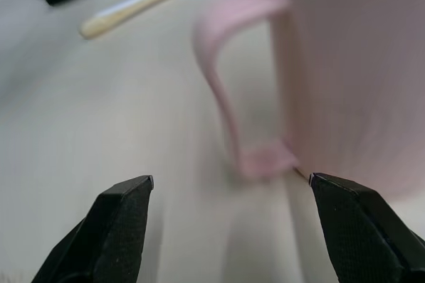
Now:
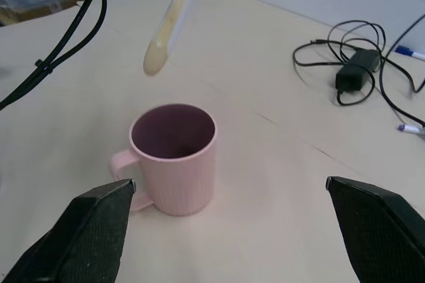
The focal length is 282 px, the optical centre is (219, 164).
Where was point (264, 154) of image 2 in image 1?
out of view
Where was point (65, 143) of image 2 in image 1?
[132, 71]
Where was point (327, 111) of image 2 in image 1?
out of view
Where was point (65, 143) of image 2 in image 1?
[132, 72]
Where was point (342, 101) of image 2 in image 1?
out of view
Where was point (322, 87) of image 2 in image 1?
out of view
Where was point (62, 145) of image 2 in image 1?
[127, 74]
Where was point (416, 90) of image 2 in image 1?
out of view
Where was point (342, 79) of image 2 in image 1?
out of view
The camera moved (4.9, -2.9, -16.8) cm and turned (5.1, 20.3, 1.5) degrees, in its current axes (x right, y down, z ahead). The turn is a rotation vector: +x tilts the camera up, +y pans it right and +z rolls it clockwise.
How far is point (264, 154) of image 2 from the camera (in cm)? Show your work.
In image 1: out of view, so can't triangulate
Depth ≈ 37.1 cm
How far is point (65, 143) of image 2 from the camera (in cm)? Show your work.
In image 1: (132, 71)
Lens distortion: small
With the camera's turn undone = (132, 71) rotated by (-5.1, -20.3, -1.5) degrees = (5, 87)
Parallax in x = 5 - 65 = -60 px
Pixels from centre = 5 - 219 = -214 px
Depth = (focal length × move right - pixels from centre × move ahead) / parallax = (282 × 4.9 - (-214) × (-16.8)) / (-60) = (1381.8 - 3595.2) / (-60) = -2213.4 / (-60) = 36.9 cm
